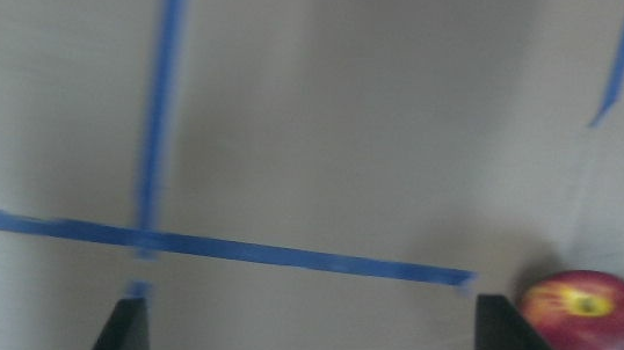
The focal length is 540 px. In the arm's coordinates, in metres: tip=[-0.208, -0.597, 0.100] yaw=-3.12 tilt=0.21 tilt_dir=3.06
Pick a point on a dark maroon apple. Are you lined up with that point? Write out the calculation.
Dark maroon apple: at (581, 310)
Where the gripper would land: (247, 204)
Gap right in the image: about 0.166 m
Gap up in the image: about -0.062 m
Image right, in the arm's axes = (cos(yaw), sin(yaw)) = (cos(-3.12), sin(-3.12)) = (-1.000, -0.022)
Image up, in the arm's axes = (-sin(yaw), cos(yaw)) = (0.022, -1.000)
Move = gap right * image right + gap up * image up = 0.166 * (-1.000, -0.022) + (-0.062) * (0.022, -1.000) = (-0.167, 0.058) m
New position = tip + move = (-0.208, -0.597) + (-0.167, 0.058) = (-0.375, -0.539) m
Length of the move = sqrt((-0.167)^2 + 0.058^2) = 0.177 m
Lined up (within 0.02 m)? 0.177 >= 0.02, so no
